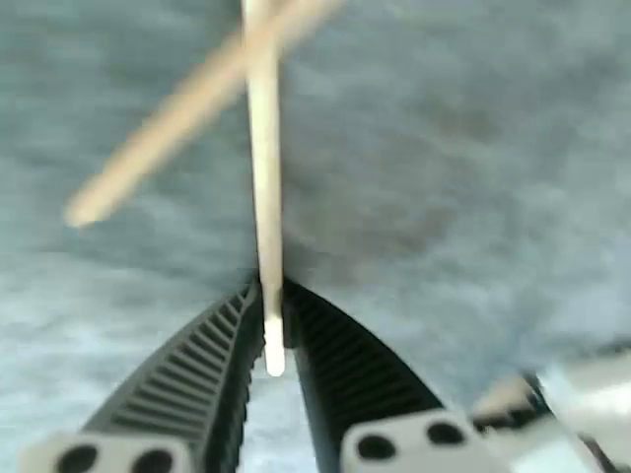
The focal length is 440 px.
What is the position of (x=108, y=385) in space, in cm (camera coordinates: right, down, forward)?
(-5.8, 4.2, 12.7)

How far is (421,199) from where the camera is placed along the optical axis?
0.11 metres

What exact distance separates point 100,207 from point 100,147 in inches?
0.55

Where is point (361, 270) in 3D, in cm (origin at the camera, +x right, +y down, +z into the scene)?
(1.3, 0.9, 12.3)

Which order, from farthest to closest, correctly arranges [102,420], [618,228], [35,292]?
[618,228], [35,292], [102,420]

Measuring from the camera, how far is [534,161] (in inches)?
4.49

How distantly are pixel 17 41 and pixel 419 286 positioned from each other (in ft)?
0.36

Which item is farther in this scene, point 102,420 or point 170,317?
point 170,317

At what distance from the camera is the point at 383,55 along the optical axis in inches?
3.55

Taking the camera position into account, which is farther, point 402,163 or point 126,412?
point 402,163

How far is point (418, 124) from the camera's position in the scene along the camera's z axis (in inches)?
3.96

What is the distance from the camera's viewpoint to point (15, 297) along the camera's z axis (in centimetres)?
10.4

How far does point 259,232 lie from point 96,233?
3.6 centimetres

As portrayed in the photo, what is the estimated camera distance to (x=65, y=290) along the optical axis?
0.11 metres

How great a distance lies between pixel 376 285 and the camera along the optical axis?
127mm

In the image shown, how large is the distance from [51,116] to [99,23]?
2.0 centimetres

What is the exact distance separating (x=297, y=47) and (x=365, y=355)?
0.07m

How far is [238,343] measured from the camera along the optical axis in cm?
10.1

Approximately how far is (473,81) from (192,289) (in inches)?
3.26

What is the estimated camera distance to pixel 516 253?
5.22 inches

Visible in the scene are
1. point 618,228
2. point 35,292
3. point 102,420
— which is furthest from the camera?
point 618,228

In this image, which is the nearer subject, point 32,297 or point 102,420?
point 102,420

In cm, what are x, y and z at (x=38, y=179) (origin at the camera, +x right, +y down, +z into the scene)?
(-5.5, -1.2, 9.0)
